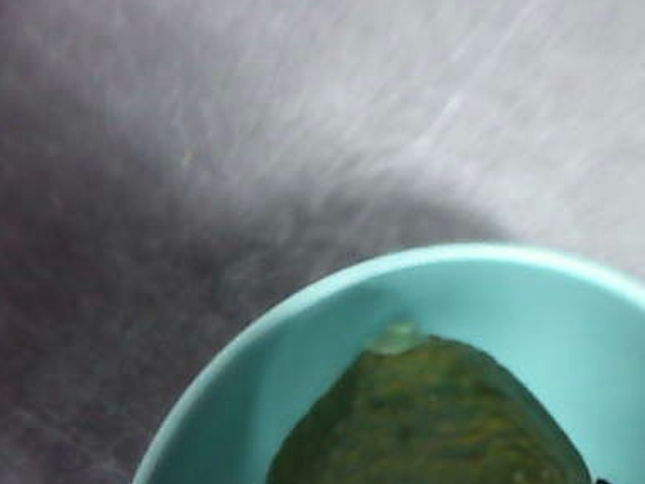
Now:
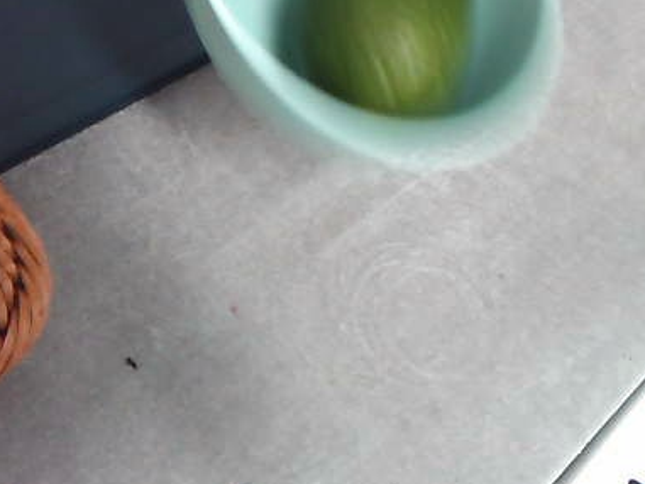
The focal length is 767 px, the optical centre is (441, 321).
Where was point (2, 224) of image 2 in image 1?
out of view
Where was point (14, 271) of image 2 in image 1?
out of view
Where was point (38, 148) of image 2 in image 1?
out of view
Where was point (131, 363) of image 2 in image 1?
out of view
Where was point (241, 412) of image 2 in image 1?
out of view
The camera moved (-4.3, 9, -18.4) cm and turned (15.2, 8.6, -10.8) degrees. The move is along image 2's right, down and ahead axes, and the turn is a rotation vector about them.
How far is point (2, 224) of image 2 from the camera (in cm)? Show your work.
Match in image 1: out of view, so can't triangulate
Estimated depth: about 22.5 cm
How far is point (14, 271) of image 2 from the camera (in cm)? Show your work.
Match in image 1: out of view, so can't triangulate
Estimated depth: about 22.4 cm
